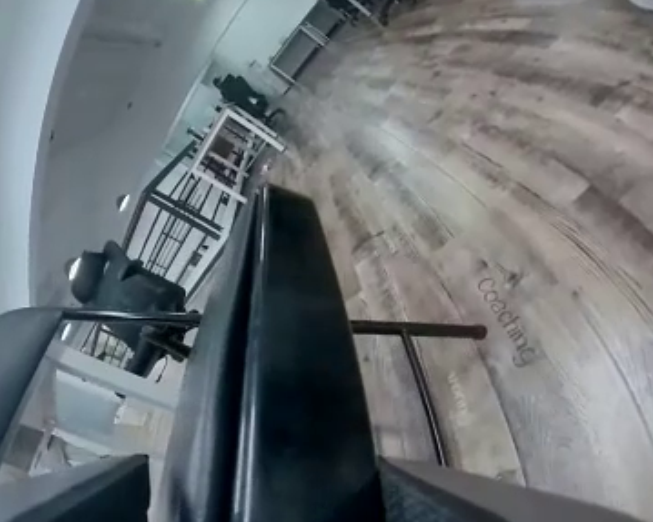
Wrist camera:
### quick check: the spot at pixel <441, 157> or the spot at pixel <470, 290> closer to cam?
the spot at pixel <470, 290>

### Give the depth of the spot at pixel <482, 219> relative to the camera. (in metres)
Roughly 0.68 m.

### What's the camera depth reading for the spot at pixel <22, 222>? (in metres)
Approximately 2.02 m.

